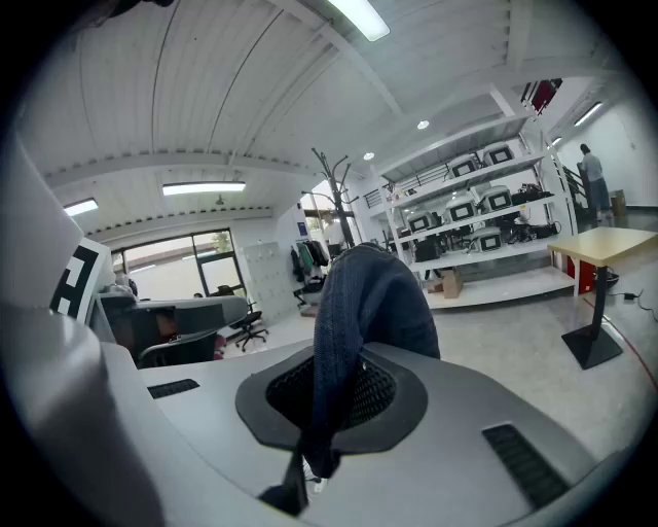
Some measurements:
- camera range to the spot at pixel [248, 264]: 3.19m
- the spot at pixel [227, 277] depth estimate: 3.46m
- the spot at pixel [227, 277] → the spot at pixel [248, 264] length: 0.90m
